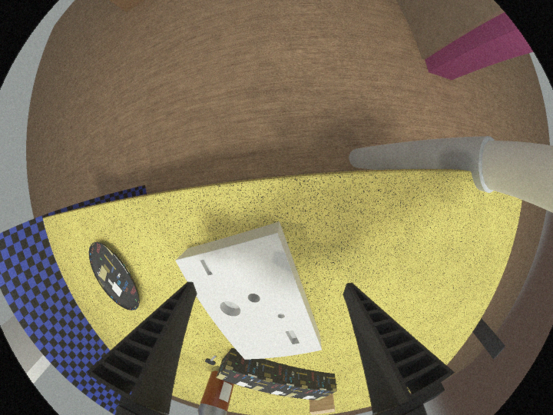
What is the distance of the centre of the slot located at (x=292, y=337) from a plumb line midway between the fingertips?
approx. 14cm
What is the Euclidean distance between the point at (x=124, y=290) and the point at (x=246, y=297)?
approx. 29cm
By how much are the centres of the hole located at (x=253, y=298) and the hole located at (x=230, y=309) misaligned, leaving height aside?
approx. 4cm
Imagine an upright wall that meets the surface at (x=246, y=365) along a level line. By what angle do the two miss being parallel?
approx. 0°
